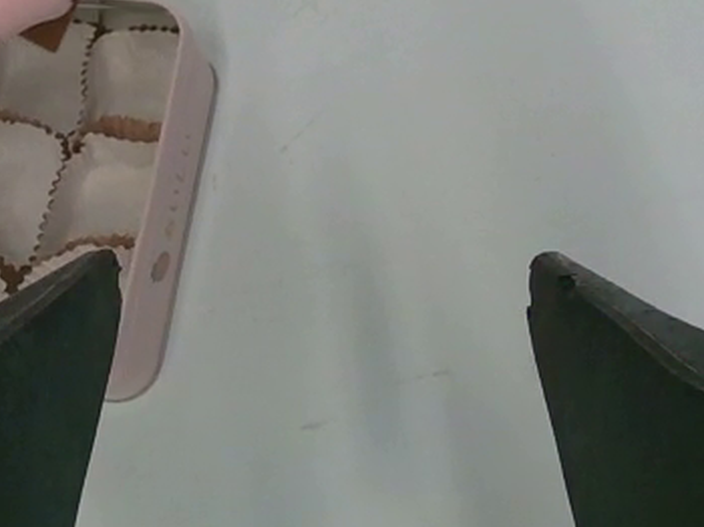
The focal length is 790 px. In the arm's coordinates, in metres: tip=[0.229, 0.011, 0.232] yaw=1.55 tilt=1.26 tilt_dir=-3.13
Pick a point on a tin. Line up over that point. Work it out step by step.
Tin: at (178, 214)
Where the gripper would land: (390, 393)
Error right in the picture ≈ -0.096 m
Error up in the picture ≈ 0.083 m
Picture right, in the arm's axes = (cos(yaw), sin(yaw)) = (cos(1.55), sin(1.55)) = (0.021, 1.000)
Picture up, in the arm's axes = (-sin(yaw), cos(yaw)) = (-1.000, 0.021)
Move = error right × picture right + error up × picture up = -0.096 × (0.021, 1.000) + 0.083 × (-1.000, 0.021) = (-0.085, -0.094) m
New position = tip + move = (0.229, 0.011) + (-0.085, -0.094) = (0.144, -0.083) m
Distance to move = √((-0.085)² + (-0.094)²) = 0.127 m
Already lined up (within 0.02 m)? 0.127 ≥ 0.02, so no
